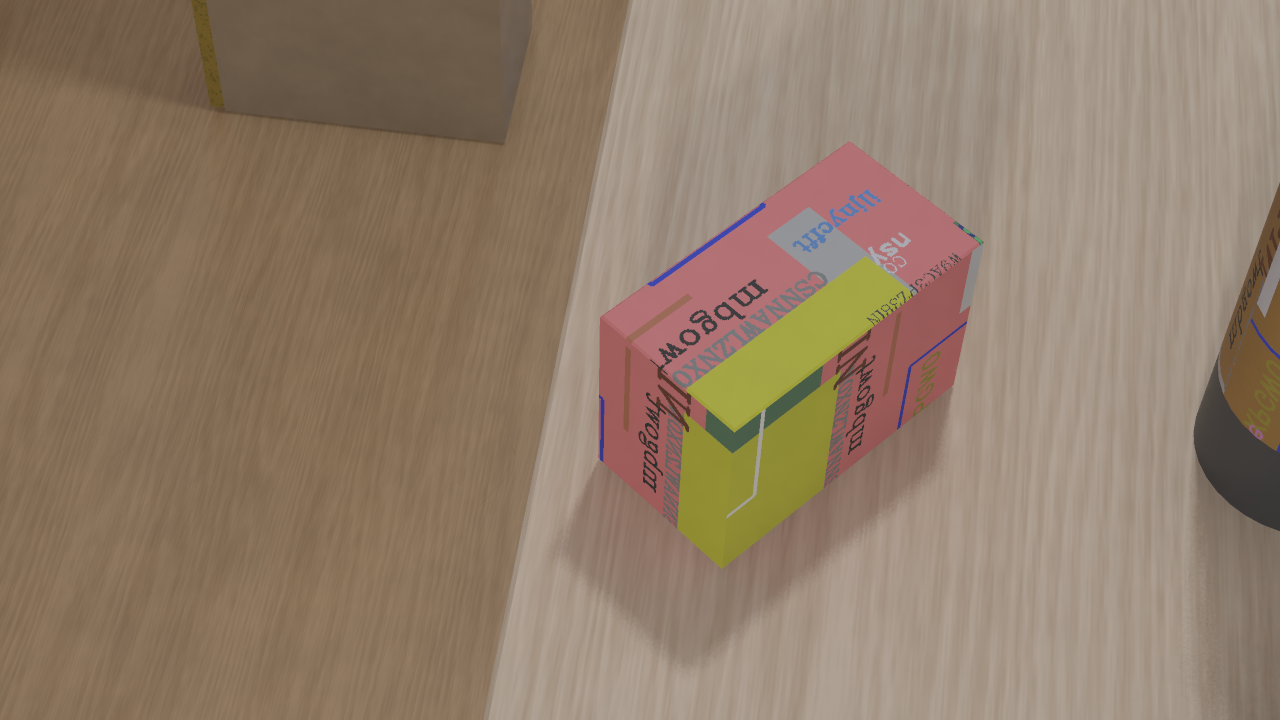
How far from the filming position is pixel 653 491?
78.8 centimetres

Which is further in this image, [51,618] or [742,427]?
[51,618]

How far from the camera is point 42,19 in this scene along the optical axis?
222.4 cm

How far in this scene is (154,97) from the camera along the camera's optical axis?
2162 mm

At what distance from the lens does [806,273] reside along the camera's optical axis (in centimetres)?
75.7

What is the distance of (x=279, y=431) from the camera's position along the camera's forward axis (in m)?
1.927

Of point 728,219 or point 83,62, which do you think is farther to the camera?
point 83,62

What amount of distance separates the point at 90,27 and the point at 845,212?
1588 millimetres

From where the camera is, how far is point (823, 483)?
799 mm

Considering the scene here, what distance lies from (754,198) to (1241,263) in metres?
0.187

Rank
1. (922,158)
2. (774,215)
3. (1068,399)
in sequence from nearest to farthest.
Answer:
(774,215) → (1068,399) → (922,158)

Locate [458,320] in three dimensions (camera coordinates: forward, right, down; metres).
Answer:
(2.004, -0.159, -0.035)

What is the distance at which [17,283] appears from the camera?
2020 millimetres

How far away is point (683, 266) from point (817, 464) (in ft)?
0.280

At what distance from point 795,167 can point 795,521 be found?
0.167 metres

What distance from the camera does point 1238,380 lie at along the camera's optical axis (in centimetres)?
76.8

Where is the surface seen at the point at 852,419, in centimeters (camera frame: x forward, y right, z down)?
(78.2, 7.3, 2.0)
